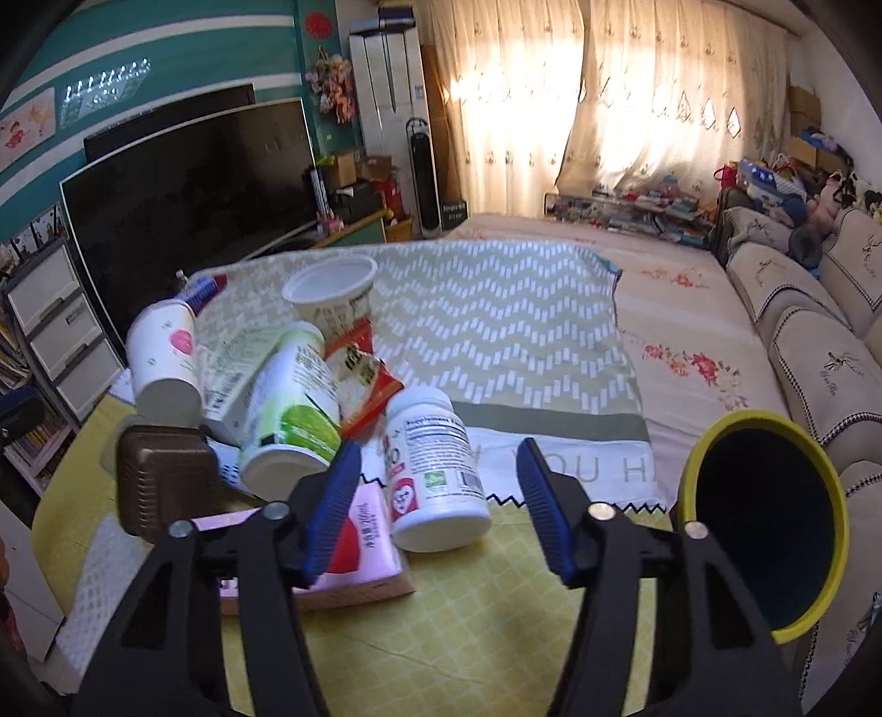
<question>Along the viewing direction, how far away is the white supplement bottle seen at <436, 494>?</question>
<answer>About 5.4 inches.</answer>
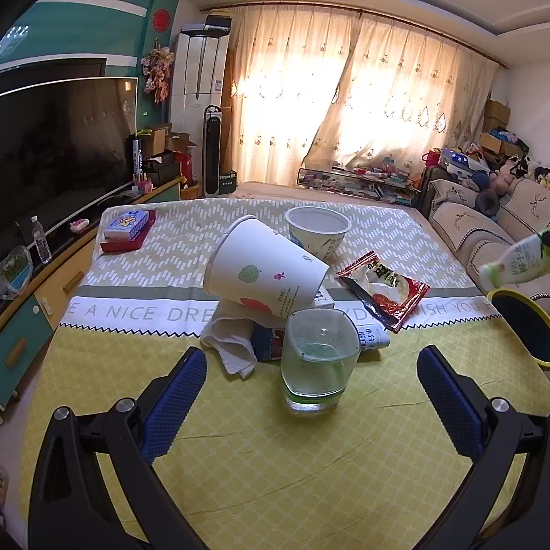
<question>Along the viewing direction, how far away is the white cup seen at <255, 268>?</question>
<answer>About 7.5 inches.</answer>
